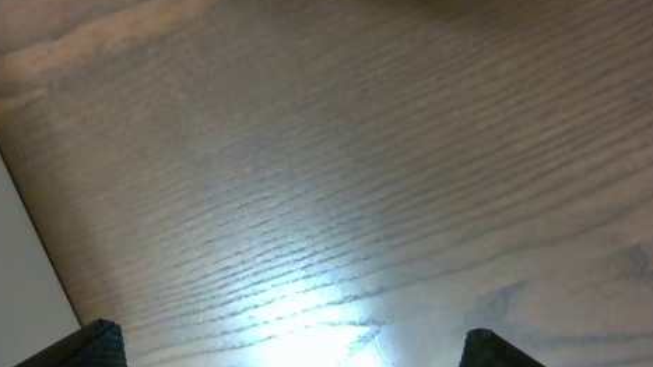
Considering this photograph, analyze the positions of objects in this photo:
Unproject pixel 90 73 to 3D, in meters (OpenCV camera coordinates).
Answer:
(-0.117, -0.055, 0.216)

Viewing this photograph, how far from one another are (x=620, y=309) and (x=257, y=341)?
186mm

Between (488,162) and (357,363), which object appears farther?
(357,363)

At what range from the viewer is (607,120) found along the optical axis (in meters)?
0.218

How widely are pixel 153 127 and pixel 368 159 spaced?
0.108m

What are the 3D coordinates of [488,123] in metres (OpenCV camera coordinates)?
(0.075, -0.028, 0.219)

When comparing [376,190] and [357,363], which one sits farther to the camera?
[357,363]

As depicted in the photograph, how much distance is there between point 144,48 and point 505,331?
9.10 inches

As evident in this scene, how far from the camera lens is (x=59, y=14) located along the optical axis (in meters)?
0.210

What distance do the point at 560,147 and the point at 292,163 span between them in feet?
0.412

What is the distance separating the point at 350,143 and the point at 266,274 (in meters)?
0.081

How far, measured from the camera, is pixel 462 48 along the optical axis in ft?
0.696

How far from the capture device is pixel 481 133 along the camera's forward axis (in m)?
0.220

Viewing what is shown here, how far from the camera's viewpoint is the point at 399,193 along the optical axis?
0.743 ft

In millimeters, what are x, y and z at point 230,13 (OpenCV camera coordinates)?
(-45, -79, 209)

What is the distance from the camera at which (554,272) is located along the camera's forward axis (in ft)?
0.767

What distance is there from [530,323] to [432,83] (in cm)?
13.3

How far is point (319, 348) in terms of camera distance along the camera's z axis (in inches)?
9.63

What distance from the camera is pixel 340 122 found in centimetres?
21.9

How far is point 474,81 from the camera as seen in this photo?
8.46 inches
